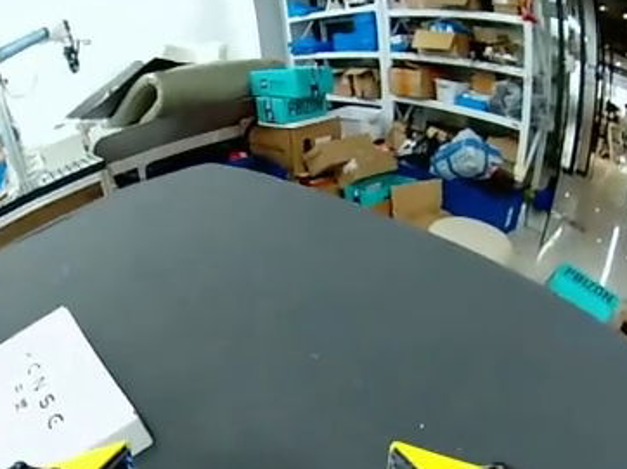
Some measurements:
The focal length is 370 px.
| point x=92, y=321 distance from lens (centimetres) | 37.7 |
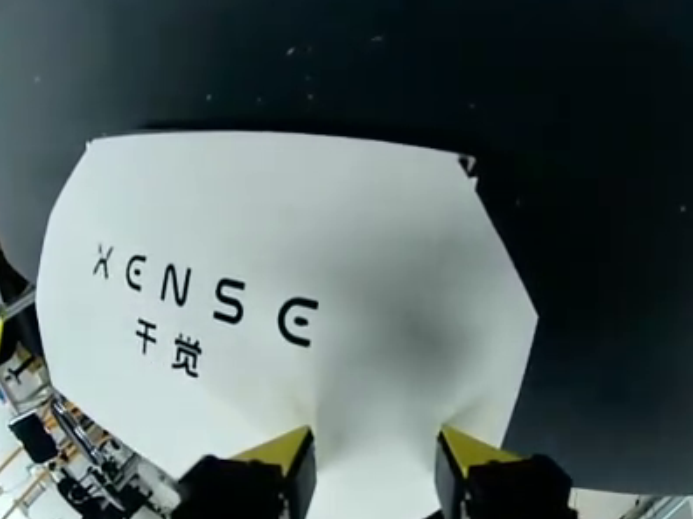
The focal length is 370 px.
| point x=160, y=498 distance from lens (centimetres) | 303.8 |
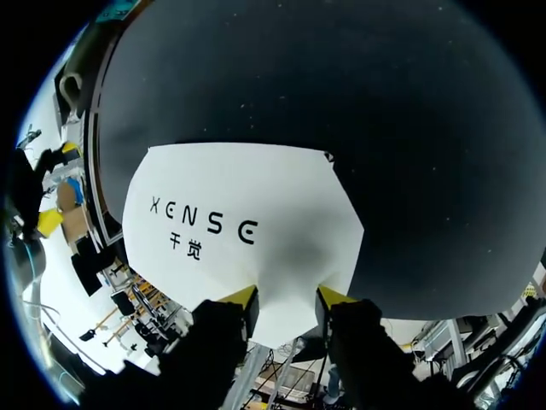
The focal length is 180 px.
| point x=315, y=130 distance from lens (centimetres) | 13.7 |
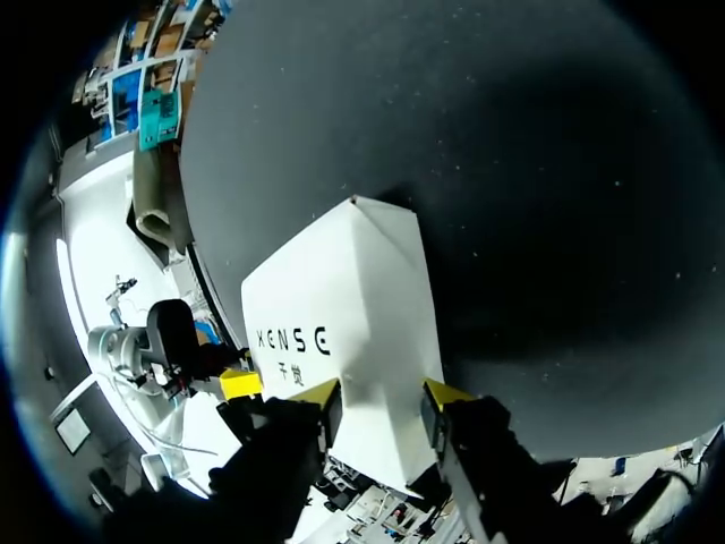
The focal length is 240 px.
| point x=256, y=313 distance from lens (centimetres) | 18.9 |
